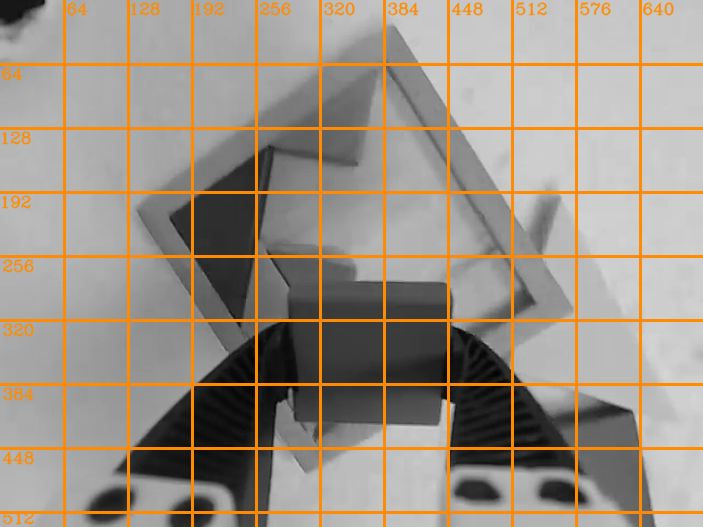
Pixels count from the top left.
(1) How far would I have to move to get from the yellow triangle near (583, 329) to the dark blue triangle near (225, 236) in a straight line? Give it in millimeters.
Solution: around 141 mm
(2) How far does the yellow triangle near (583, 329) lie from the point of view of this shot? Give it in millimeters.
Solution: around 188 mm
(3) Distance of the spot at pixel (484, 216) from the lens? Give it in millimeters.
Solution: around 188 mm
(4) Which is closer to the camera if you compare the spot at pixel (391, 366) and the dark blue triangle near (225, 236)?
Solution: the spot at pixel (391, 366)
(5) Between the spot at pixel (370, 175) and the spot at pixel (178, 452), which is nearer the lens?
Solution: the spot at pixel (178, 452)
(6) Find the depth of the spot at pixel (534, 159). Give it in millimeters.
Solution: around 188 mm
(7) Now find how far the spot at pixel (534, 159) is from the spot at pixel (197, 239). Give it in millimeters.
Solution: around 132 mm
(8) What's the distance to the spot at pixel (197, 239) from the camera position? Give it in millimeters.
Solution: around 191 mm
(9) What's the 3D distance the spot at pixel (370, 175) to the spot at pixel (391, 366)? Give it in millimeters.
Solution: around 88 mm
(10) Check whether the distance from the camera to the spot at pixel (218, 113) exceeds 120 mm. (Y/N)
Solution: Y
